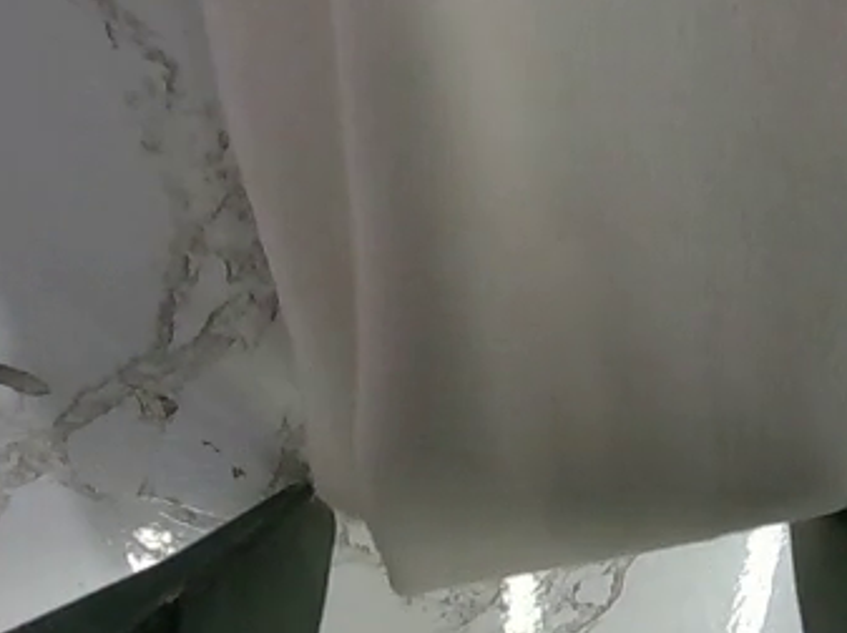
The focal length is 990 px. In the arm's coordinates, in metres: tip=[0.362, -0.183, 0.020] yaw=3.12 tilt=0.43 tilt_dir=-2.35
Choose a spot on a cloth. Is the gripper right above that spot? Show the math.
Cloth: at (742, 146)
Spot straight below the gripper: (553, 499)
Offset right in the picture ~ 0.028 m
Offset up in the picture ~ 0.051 m
Picture right, in the arm's axes = (cos(yaw), sin(yaw)) = (cos(3.12), sin(3.12)) = (-1.000, 0.022)
Picture up, in the arm's axes = (-sin(yaw), cos(yaw)) = (-0.022, -1.000)
Move = offset right * picture right + offset up * picture up = 0.028 * (-1.000, 0.022) + 0.051 * (-0.022, -1.000) = (-0.029, -0.050) m
Goal = tip + move = (0.362, -0.183) + (-0.029, -0.050) = (0.333, -0.233) m
Length of the move = sqrt((-0.029)**2 + (-0.050)**2) = 0.058 m
Lined up (within 0.02 m)? 0.058 >= 0.02, so no
